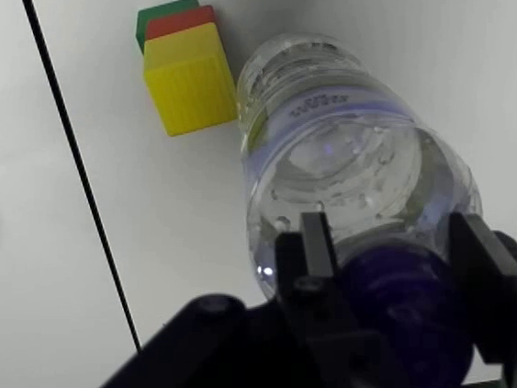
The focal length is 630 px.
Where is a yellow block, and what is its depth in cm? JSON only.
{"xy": [190, 82], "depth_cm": 39.1}
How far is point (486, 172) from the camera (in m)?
0.659
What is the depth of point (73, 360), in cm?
76.5
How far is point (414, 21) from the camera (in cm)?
54.8
